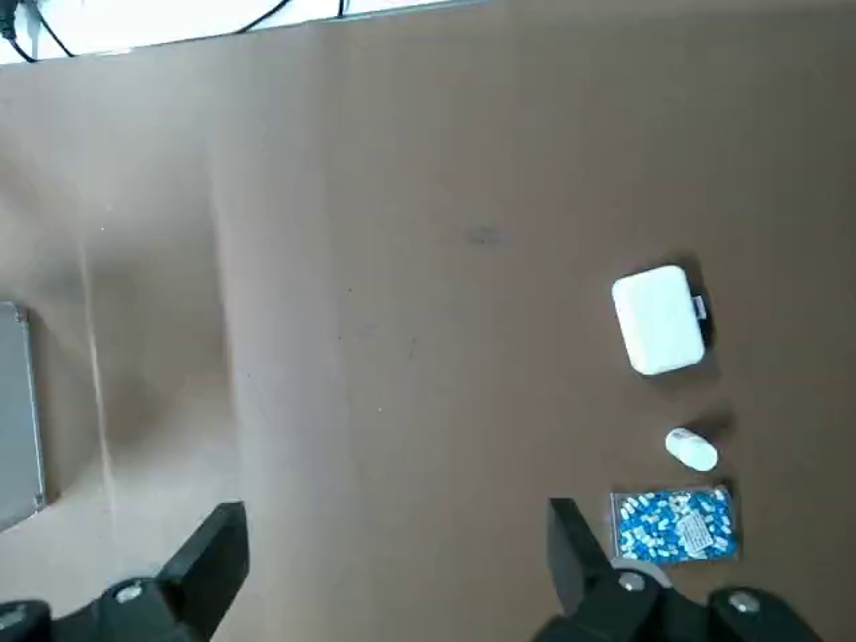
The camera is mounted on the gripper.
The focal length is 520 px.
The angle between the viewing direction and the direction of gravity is 3°.
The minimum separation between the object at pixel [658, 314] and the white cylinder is 7.0cm.
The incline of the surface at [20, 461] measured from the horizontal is 88°.
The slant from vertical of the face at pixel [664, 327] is 89°.
